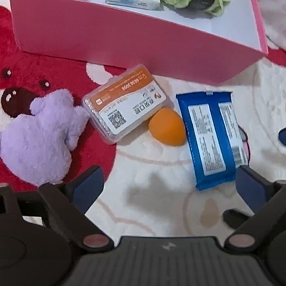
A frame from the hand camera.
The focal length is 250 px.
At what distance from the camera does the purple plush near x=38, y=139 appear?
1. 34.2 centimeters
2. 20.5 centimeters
2. 20.5 centimeters
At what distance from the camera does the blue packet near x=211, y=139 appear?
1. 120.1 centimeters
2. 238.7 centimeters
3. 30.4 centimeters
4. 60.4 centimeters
3. 30.4 centimeters
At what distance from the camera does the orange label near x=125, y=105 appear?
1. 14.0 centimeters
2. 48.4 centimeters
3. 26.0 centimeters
3. 26.0 centimeters
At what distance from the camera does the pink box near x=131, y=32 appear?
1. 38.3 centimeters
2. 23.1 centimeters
2. 23.1 centimeters
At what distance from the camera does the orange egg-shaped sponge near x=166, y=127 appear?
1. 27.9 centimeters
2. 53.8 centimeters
1. 27.9 centimeters
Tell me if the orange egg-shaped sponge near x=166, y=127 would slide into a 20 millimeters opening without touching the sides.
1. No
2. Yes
1. No
